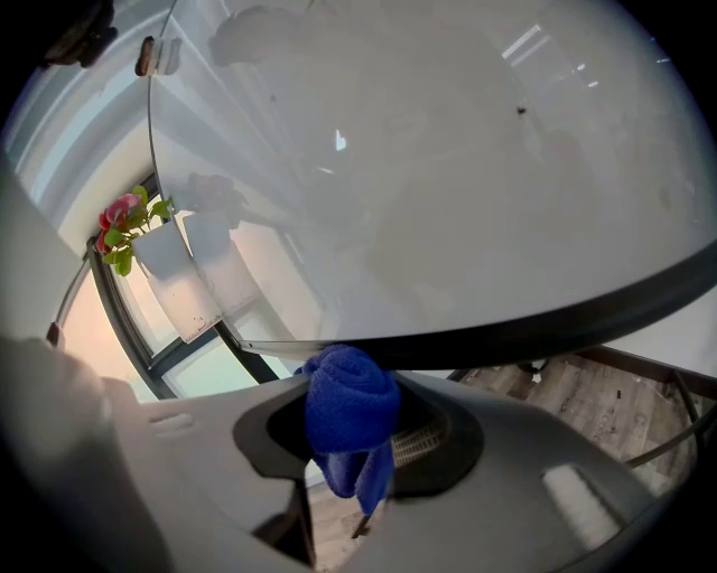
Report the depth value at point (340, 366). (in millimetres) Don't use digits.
seventy-nine millimetres
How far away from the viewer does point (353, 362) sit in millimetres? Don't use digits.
eighty-one millimetres
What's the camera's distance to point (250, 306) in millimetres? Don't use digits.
one hundred thirty-five millimetres
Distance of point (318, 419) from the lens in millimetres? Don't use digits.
sixty-four millimetres
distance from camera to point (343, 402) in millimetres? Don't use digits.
sixty-five millimetres
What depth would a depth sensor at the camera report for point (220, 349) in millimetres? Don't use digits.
seven hundred two millimetres
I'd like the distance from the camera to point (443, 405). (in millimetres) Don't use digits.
fifty-nine millimetres
